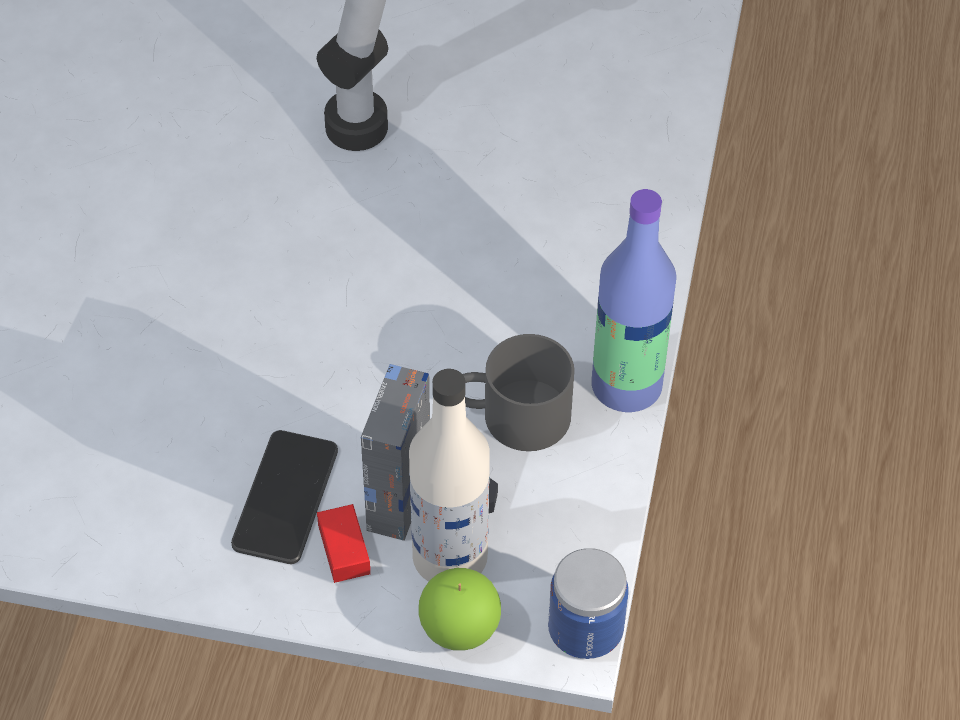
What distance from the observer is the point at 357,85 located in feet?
8.17

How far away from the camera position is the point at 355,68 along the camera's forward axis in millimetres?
2448

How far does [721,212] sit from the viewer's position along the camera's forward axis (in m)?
3.62

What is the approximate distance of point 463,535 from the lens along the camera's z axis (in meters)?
2.15

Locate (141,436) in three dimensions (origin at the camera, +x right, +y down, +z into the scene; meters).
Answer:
(-0.354, 0.080, 2.328)

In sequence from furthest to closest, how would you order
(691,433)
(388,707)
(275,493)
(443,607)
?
(691,433)
(388,707)
(275,493)
(443,607)

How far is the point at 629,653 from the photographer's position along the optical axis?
314.8 centimetres

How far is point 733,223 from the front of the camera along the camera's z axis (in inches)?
142.12

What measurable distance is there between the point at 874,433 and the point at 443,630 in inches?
54.99

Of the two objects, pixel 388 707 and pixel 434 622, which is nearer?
pixel 434 622

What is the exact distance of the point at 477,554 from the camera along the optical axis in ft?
7.20

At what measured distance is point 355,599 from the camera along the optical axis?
7.268 ft

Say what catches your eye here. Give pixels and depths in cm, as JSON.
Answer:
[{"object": "box", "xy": [392, 449], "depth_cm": 212.4}]

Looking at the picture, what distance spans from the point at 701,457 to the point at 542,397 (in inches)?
40.48

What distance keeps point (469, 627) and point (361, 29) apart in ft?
2.23

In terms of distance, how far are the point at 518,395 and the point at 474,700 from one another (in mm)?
865

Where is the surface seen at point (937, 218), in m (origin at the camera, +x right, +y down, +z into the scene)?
(0.743, -0.230, 3.619)

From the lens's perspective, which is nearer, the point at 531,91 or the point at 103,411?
the point at 103,411
